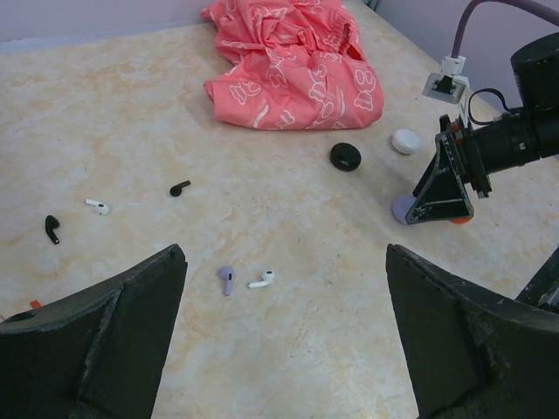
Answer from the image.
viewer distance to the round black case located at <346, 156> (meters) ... 0.516
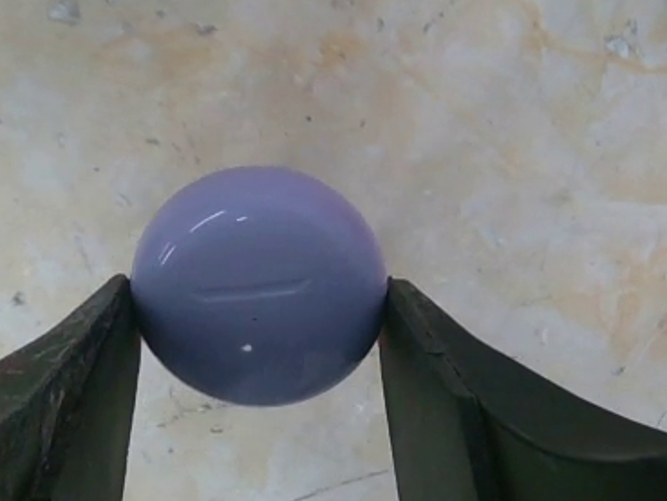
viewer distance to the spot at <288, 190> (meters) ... 0.127
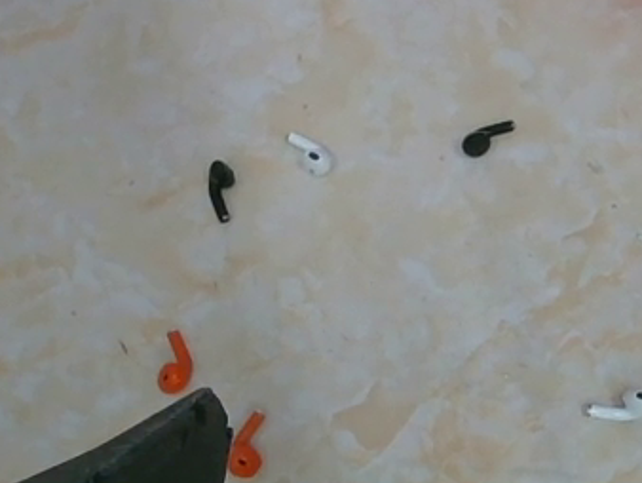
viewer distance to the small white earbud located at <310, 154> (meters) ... 0.412
